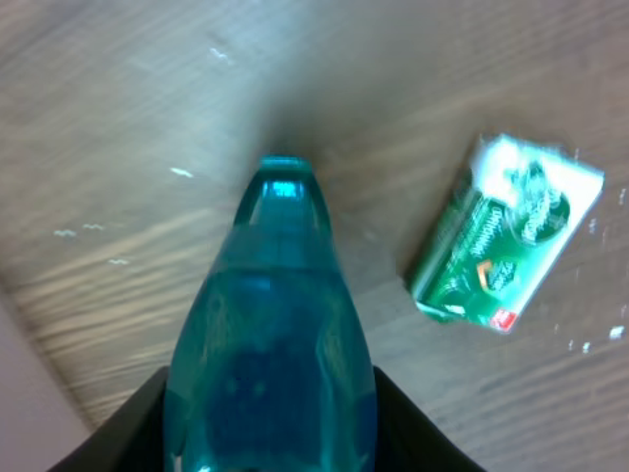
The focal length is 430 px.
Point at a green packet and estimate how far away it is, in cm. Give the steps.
Position in the image: (524, 196)
Endpoints: (457, 320), (550, 147)
Apparent size = √((550 − 457)² + (320 − 147)²) = 196 px
Actual size ≈ 9.2 cm
Depth = focal length × actual size ÷ apparent size = 430 × 9.2 ÷ 196 = 20.2 cm
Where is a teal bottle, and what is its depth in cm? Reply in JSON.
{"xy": [271, 404], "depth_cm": 6.1}
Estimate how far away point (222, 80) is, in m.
0.208
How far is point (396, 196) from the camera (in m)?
0.223
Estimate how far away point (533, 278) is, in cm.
20.5
